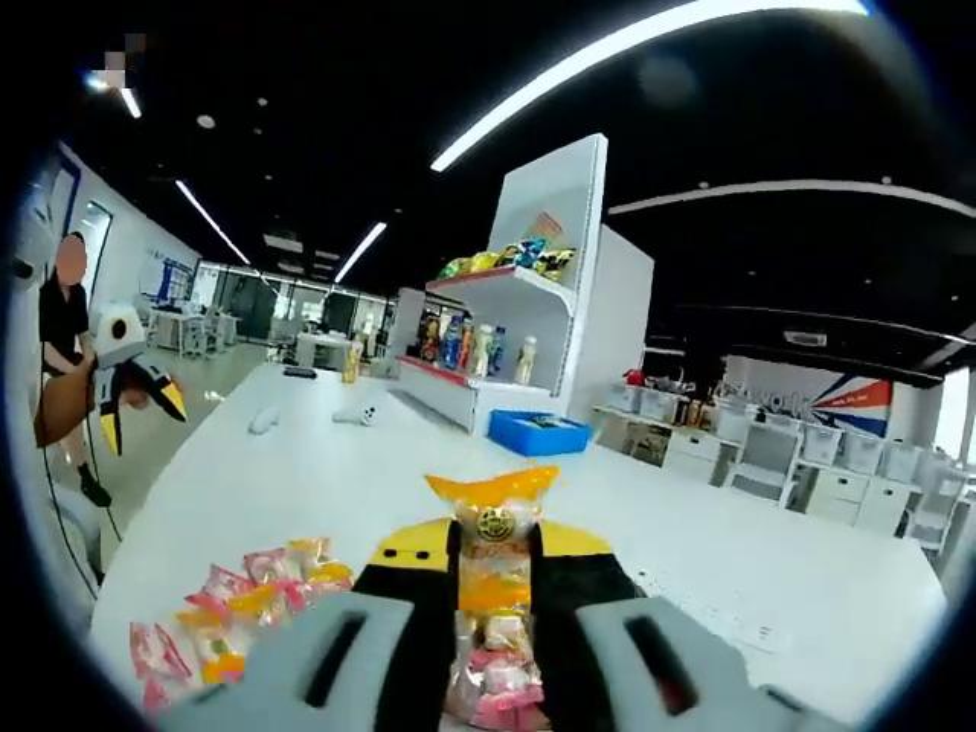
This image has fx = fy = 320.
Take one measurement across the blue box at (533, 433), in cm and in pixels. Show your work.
True span ≈ 31.6 cm
Edge pixels: (487, 431), (589, 437)
Apparent span = √((589 - 487)² + (437 - 431)²) = 102 px
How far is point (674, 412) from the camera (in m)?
2.192
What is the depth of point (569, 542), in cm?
9.0
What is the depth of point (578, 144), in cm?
120.3
